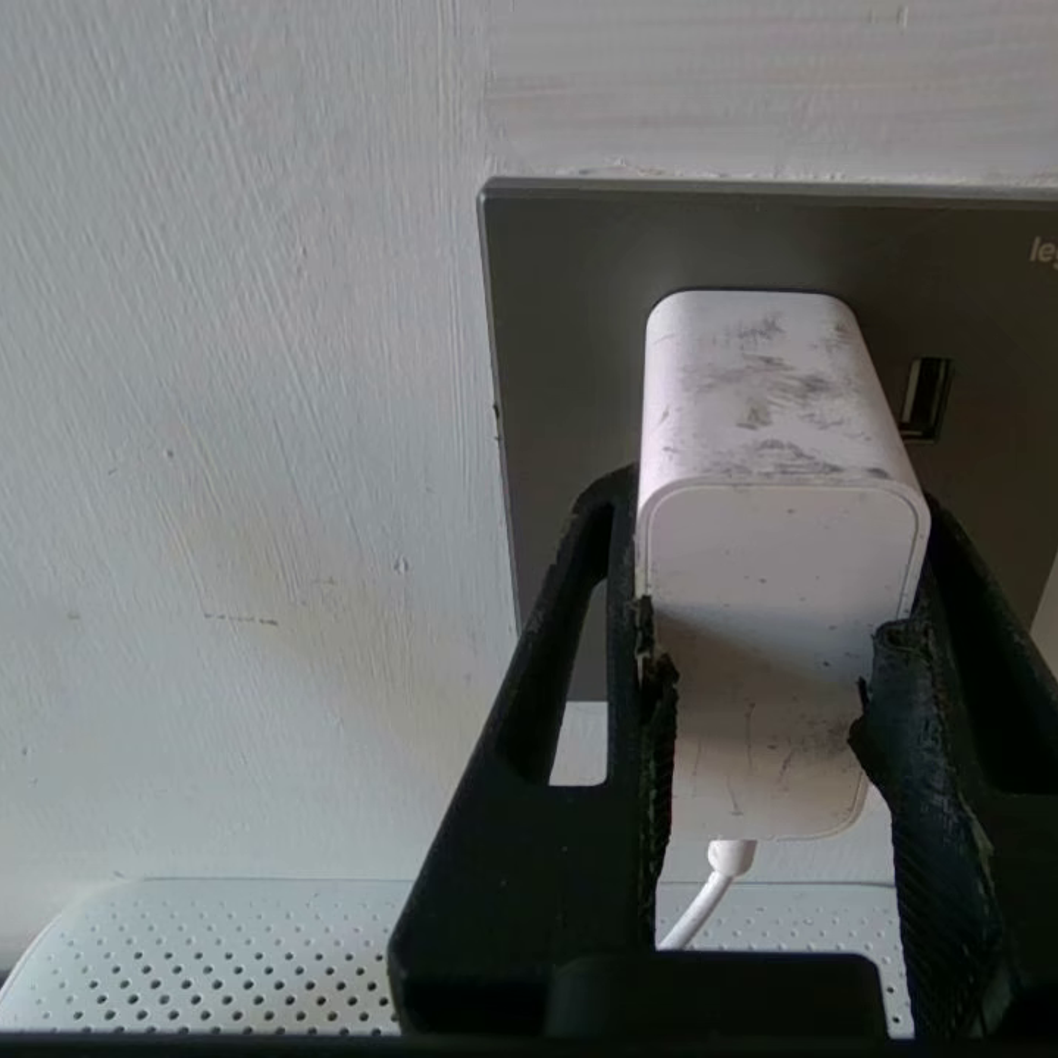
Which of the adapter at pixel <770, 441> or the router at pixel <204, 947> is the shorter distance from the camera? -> the adapter
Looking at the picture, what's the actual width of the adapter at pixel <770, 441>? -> 2.9 centimetres
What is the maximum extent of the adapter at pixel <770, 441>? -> 7.0 centimetres
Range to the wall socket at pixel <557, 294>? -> 12.8 centimetres
